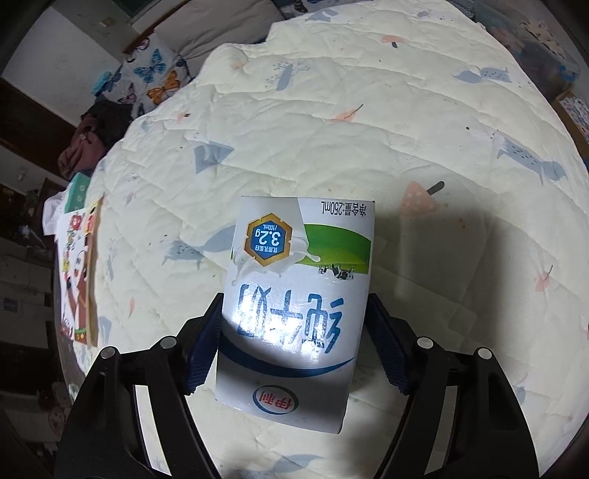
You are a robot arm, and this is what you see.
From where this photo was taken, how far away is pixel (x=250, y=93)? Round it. The camera sees pixel (x=250, y=93) at a depth of 20cm.
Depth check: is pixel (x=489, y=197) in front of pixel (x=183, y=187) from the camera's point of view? yes
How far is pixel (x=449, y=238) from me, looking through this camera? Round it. In this image, the depth of pixel (x=449, y=238) is roughly 11cm.
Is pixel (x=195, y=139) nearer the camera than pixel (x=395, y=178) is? no
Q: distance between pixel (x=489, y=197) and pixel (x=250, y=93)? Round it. The estimated distance from pixel (x=250, y=93) to pixel (x=489, y=197) is 24cm.
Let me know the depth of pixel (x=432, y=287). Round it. In camera coordinates, pixel (x=432, y=287) has a depth of 11cm.
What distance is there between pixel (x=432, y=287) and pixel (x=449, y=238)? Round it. The segment joining pixel (x=432, y=287) and pixel (x=449, y=238) has a length of 3cm.
